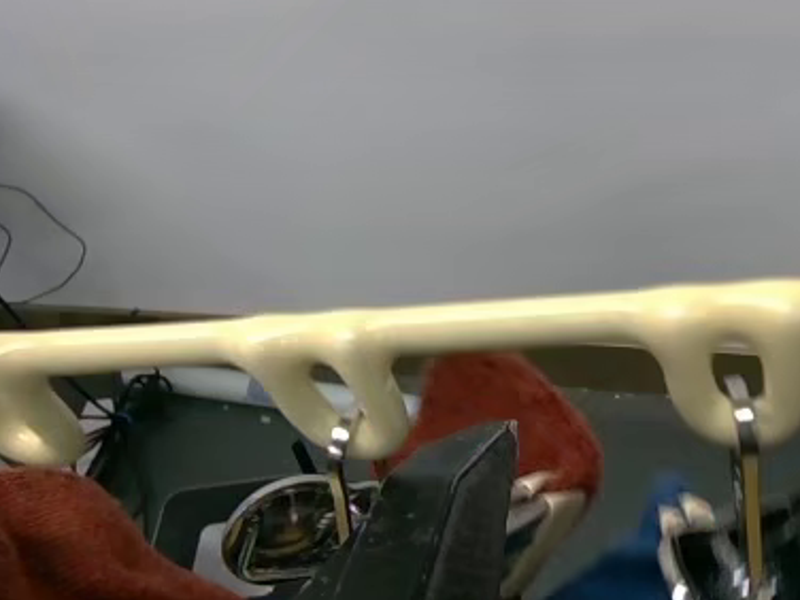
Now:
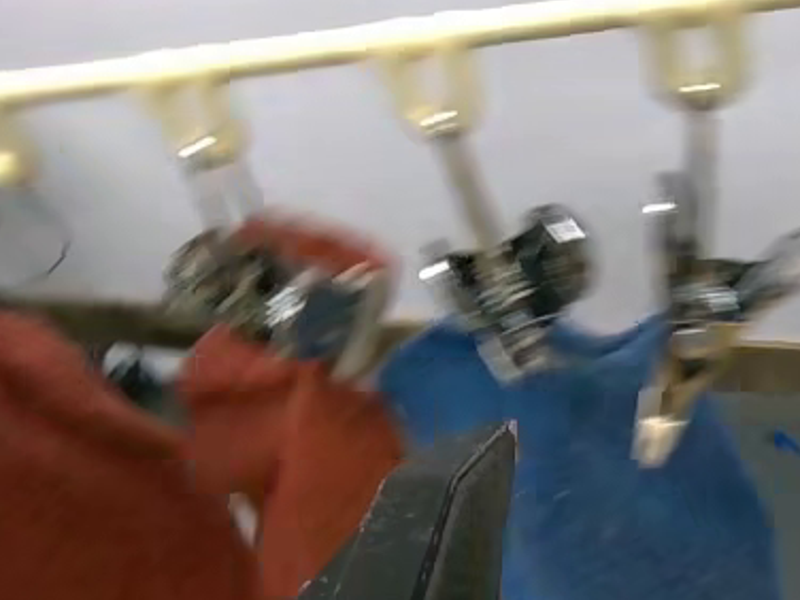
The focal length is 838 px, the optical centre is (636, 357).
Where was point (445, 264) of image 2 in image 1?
moved
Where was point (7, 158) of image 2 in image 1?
moved
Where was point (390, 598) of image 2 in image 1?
on the gripper
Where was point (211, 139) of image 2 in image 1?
moved
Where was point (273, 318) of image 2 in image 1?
hidden
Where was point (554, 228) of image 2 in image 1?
moved
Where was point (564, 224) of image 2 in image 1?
moved
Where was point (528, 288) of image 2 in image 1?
moved
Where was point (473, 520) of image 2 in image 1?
on the gripper
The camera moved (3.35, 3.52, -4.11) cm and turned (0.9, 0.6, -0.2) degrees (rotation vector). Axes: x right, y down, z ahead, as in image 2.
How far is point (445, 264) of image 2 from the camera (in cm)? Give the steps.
In image 1: it moved, so can't triangulate
Depth by eye ~ 16.9 cm
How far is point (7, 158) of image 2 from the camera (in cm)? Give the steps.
In image 1: it moved, so can't triangulate
Depth by eye ~ 17.2 cm
